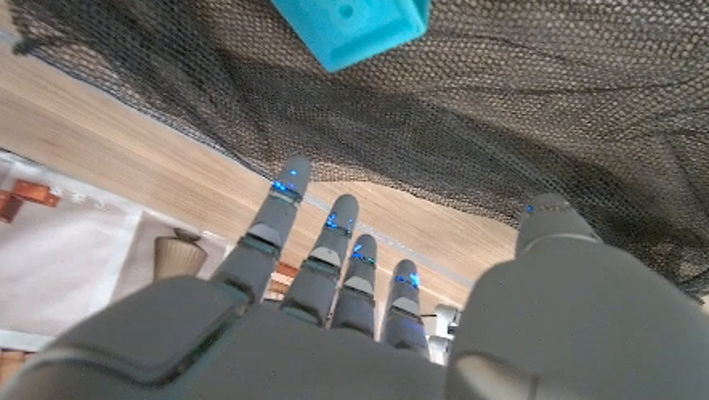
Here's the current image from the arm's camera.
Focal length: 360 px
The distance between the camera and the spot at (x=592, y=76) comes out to 217mm.
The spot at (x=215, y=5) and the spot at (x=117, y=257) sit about 426mm from each other.
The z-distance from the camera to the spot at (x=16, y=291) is 452mm.
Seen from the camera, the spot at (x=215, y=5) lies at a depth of 225mm.
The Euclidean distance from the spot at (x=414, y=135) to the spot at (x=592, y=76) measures 117mm.
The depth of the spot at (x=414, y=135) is 280mm.
